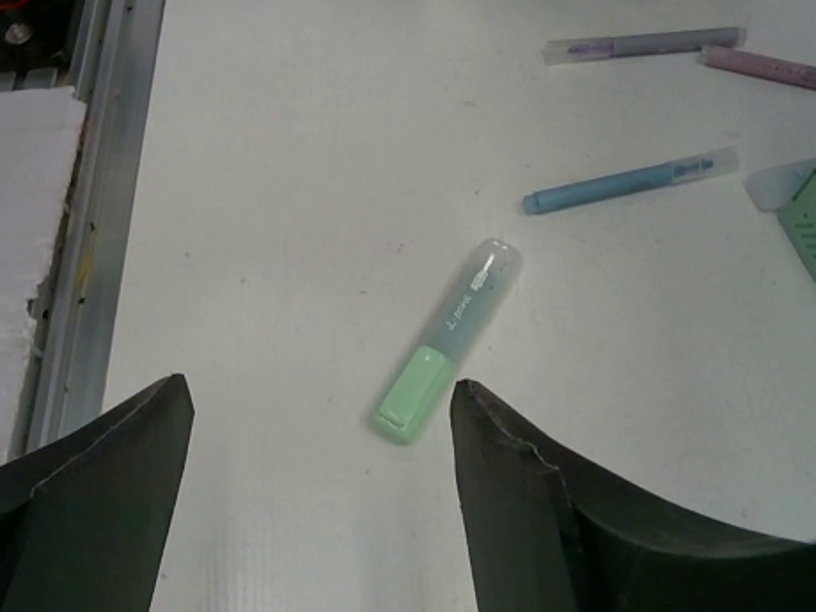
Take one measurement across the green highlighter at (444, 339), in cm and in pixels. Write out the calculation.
True size: about 2.2 cm
Endpoints: (428, 329), (465, 352)
Size in the image = sqrt((465 - 428)^2 + (352 - 329)^2) = 44 px
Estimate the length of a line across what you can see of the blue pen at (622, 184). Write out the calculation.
True size: about 12.1 cm
Endpoints: (524, 207), (736, 158)
Size in the image = sqrt((736 - 524)^2 + (207 - 158)^2) = 218 px
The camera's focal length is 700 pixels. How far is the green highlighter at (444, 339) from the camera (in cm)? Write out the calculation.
Depth = focal length * true size / size in the image = 700 * 2.2 / 44 = 35.0 cm
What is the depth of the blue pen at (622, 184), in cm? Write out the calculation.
Depth = focal length * true size / size in the image = 700 * 12.1 / 218 = 38.9 cm
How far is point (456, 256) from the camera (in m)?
0.373
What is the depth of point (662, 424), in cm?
32.1
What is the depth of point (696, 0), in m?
0.443
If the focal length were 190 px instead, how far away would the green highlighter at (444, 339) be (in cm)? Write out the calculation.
Depth = focal length * true size / size in the image = 190 * 2.2 / 44 = 9.5 cm
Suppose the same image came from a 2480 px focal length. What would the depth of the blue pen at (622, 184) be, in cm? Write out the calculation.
Depth = focal length * true size / size in the image = 2480 * 12.1 / 218 = 137.7 cm
